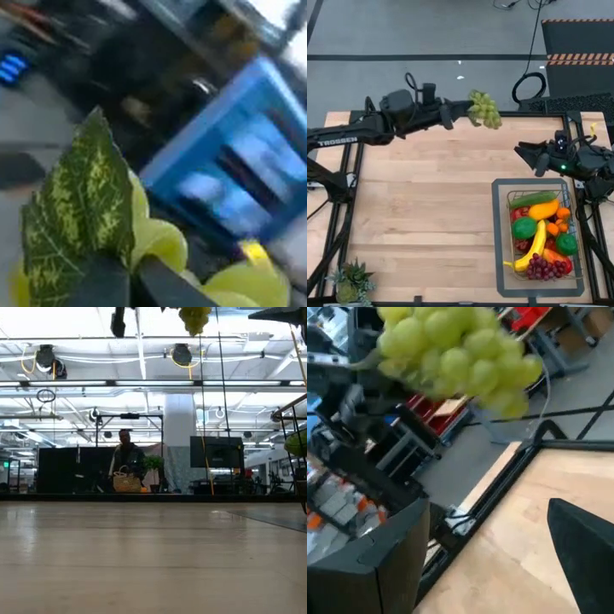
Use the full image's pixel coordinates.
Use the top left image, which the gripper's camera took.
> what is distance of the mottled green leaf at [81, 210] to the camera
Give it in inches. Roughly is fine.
5
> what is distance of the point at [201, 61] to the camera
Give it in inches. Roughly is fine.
205
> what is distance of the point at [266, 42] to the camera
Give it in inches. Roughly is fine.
194
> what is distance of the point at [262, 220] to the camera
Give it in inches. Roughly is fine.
62
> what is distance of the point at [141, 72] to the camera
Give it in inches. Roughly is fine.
213
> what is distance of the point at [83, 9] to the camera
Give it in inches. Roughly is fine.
210
